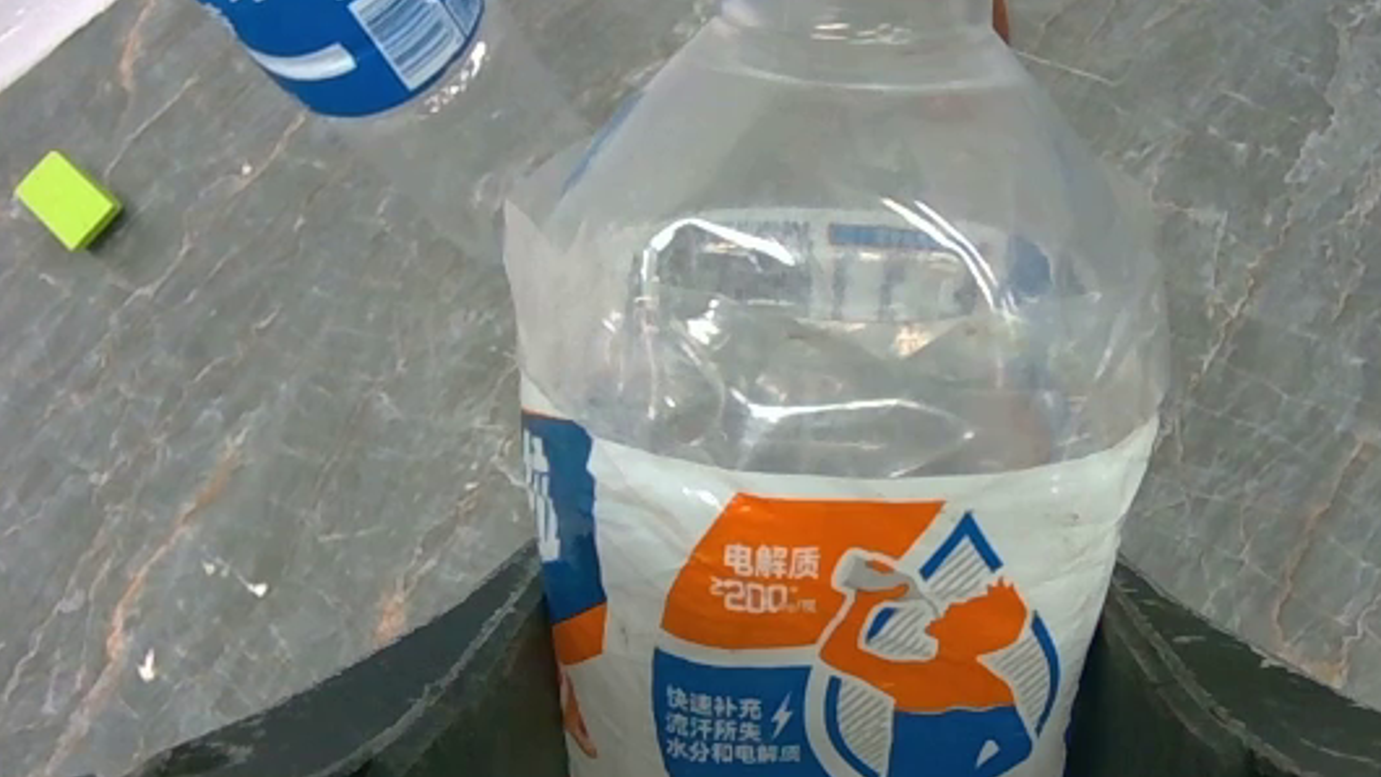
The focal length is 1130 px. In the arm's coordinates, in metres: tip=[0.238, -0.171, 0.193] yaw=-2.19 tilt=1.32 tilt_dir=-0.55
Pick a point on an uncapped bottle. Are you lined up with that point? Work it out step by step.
Uncapped bottle: pixel (837, 428)
Where the gripper would land, going straight down: (823, 542)
Error right in the picture ≈ 0.019 m
Error up in the picture ≈ -0.009 m, after correcting for the viewing angle (in raw pixels, the point is above the landing spot)
Picture right, in the arm's axes = (cos(yaw), sin(yaw)) = (cos(-2.19), sin(-2.19)) = (-0.580, -0.814)
Picture up, in the arm's axes = (-sin(yaw), cos(yaw)) = (0.814, -0.580)
Move = error right × picture right + error up × picture up = 0.019 × (-0.580, -0.814) + (-0.009) × (0.814, -0.580) = (-0.018, -0.010) m
Goal = tip + move = (0.238, -0.171) + (-0.018, -0.010) = (0.220, -0.181) m
Distance to move = √((-0.018)² + (-0.010)²) = 0.021 m
Lined up (within 0.02 m)? 0.021 ≥ 0.02, so no
